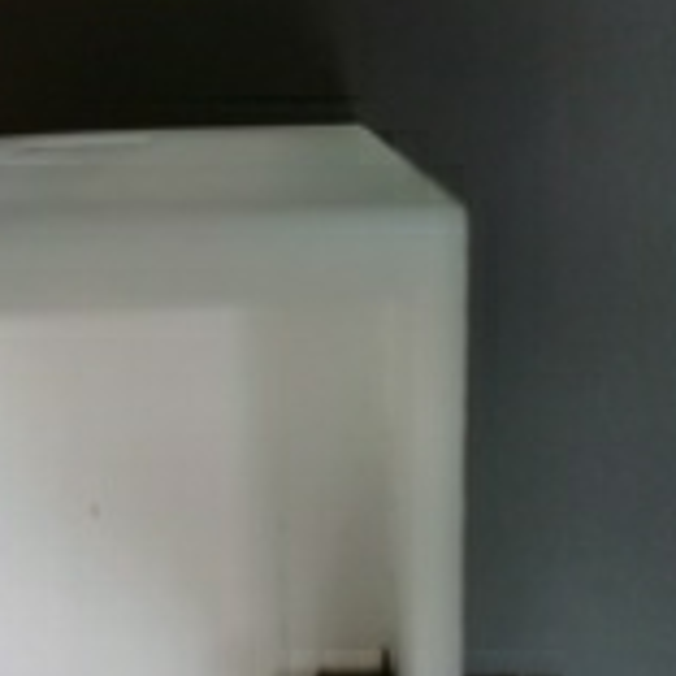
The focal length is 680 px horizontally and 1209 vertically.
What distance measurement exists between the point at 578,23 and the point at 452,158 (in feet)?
0.123

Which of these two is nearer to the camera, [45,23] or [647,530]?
[45,23]

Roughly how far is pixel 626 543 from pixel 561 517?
2.0cm

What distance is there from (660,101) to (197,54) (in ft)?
0.395

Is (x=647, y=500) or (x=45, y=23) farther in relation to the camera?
(x=647, y=500)

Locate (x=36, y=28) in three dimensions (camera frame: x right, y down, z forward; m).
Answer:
(-0.072, -0.042, 0.170)

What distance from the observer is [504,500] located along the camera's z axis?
18.8cm

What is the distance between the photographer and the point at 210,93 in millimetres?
173

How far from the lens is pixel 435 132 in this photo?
0.177 m

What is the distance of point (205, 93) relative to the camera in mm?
173

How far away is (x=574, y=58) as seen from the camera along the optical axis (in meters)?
0.177

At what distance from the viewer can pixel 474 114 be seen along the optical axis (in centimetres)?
17.7

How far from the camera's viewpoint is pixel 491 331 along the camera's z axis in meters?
0.183

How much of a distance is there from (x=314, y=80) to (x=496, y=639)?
0.331 ft

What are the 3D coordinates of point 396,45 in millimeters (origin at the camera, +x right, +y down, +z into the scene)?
(15, -42, 174)

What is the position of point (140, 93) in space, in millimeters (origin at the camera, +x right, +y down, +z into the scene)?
(-49, -34, 172)

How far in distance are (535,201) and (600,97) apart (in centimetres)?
2.2

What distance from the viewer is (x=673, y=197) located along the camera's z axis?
0.182 metres

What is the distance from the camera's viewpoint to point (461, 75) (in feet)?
0.577

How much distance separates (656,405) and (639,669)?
45 millimetres
